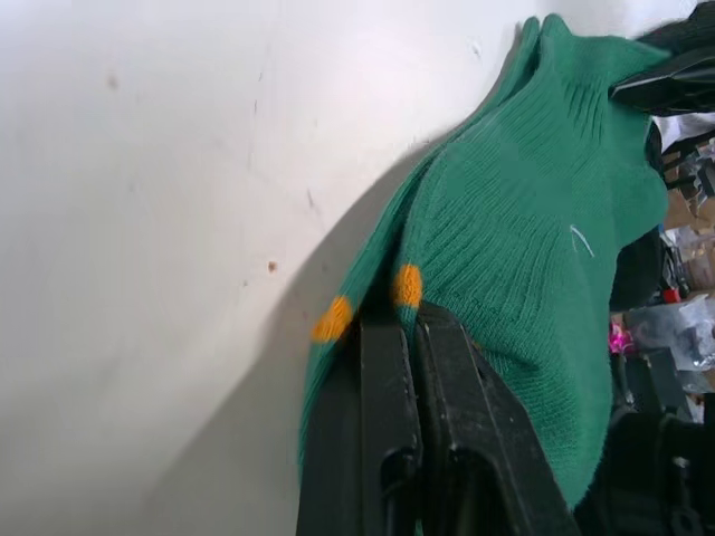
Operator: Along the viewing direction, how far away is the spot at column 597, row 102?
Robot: 17.7 cm.
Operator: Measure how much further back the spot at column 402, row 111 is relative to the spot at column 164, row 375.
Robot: 4.6 cm.
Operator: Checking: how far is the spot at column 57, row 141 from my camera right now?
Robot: 6.9 cm.
